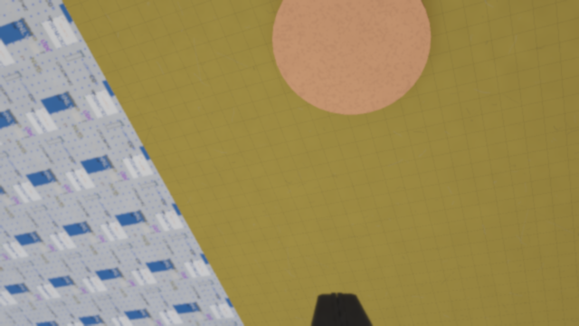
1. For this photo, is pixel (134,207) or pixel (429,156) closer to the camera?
pixel (429,156)
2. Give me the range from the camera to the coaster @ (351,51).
approx. 11.8 inches
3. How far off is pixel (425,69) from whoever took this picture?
approx. 11.9 inches
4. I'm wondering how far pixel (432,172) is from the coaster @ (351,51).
approx. 4.1 inches
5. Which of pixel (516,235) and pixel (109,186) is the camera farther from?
pixel (109,186)
